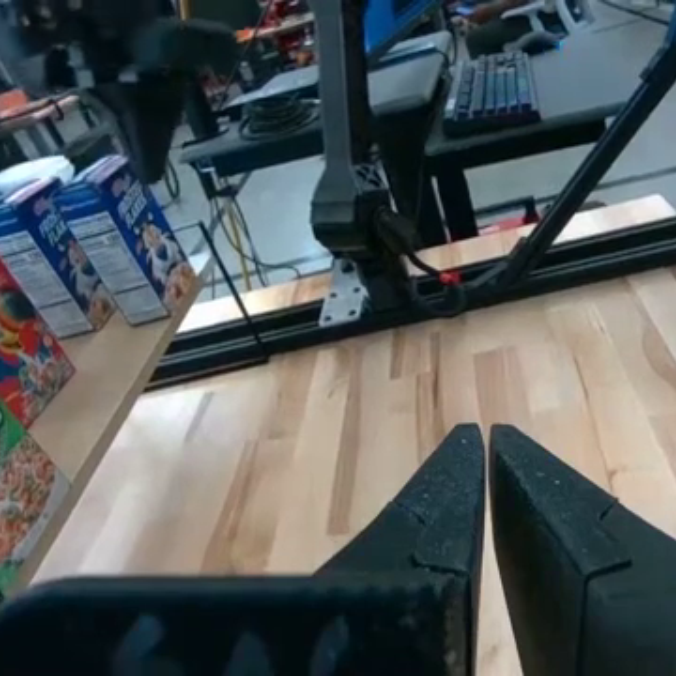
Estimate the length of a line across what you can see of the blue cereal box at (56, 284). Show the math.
Real span ≈ 12.4 cm
Edges: (11, 194), (81, 333)
Apparent span = √((81 - 11)² + (333 - 194)²) = 156 px
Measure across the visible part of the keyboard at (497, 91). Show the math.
Real span ≈ 15.2 cm
Edges: (448, 100), (533, 85)
Apparent span = √((533 - 448)² + (100 - 85)²) = 86 px
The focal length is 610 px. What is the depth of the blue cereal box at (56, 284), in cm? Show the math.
Depth = focal length × real span / apparent span = 610 × 12.4 / 156 = 48.5 cm
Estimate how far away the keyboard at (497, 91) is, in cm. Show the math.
Depth = focal length × real span / apparent span = 610 × 15.2 / 86 = 107.8 cm
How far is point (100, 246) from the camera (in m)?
0.49
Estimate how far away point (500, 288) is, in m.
0.67
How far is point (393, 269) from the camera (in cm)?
68.5
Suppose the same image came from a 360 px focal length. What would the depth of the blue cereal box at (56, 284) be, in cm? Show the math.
Depth = focal length × real span / apparent span = 360 × 12.4 / 156 = 28.6 cm
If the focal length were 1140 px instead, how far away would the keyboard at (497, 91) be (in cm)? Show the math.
Depth = focal length × real span / apparent span = 1140 × 15.2 / 86 = 201.5 cm
